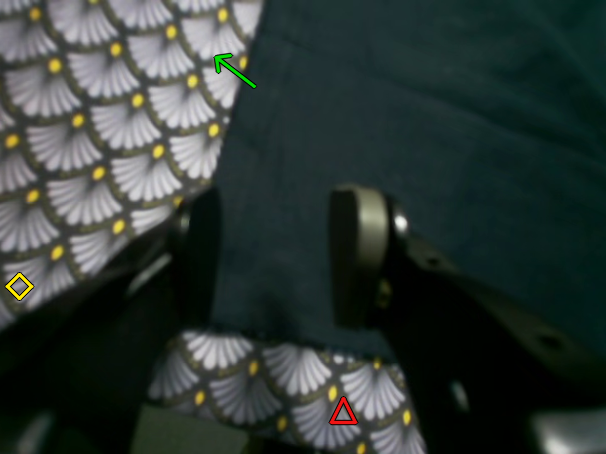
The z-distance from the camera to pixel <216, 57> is 17 centimetres.
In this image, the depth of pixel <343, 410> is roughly 16 centimetres.
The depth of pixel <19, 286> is 14 centimetres.
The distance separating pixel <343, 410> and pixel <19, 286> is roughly 15 centimetres.
